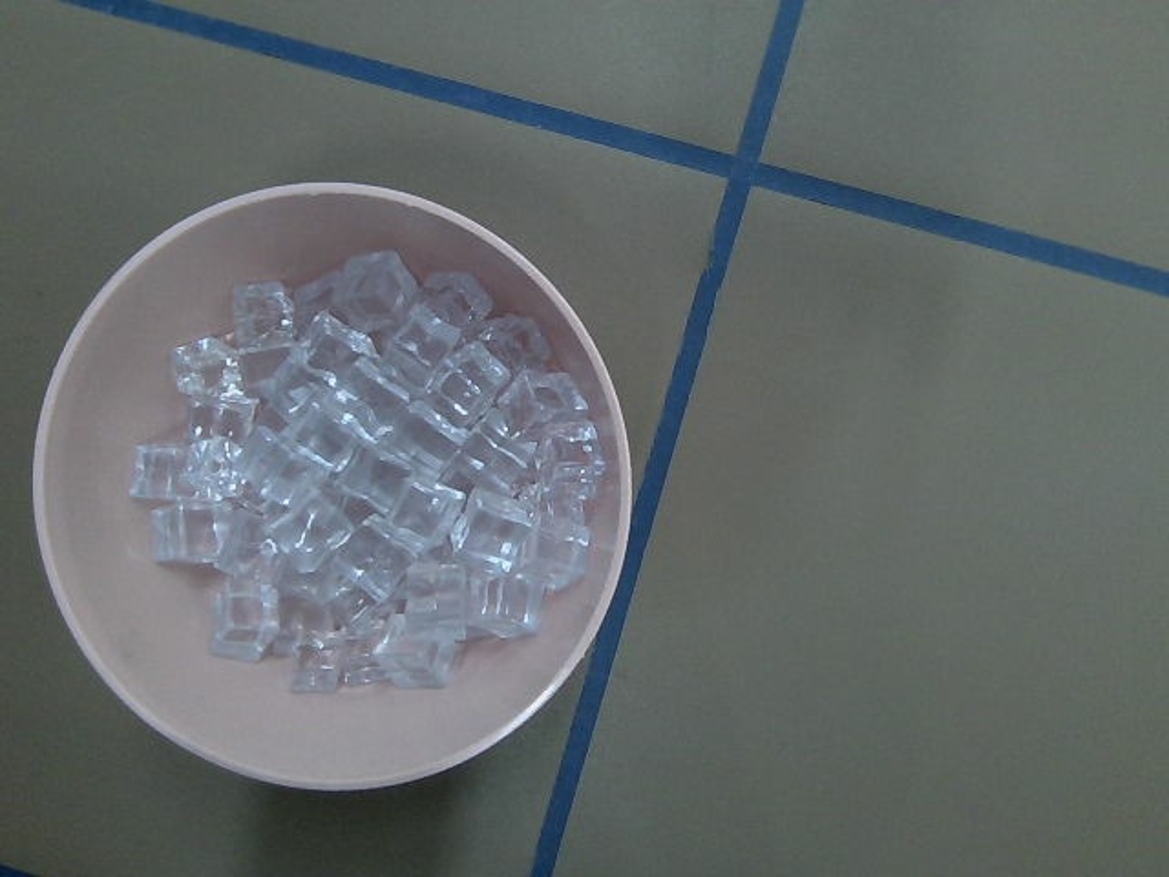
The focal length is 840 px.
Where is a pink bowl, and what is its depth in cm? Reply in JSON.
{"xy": [136, 612], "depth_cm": 31.3}
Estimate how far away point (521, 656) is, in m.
0.319
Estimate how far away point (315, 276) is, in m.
0.332
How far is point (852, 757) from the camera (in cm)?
37.1
